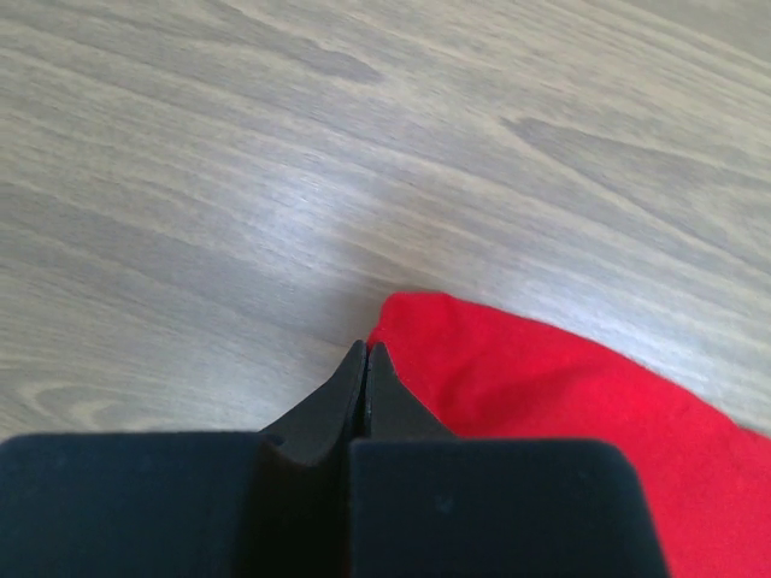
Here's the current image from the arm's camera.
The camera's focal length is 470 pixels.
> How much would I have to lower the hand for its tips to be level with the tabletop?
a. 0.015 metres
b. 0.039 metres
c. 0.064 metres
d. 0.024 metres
b. 0.039 metres
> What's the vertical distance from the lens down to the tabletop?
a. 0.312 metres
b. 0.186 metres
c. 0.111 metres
b. 0.186 metres
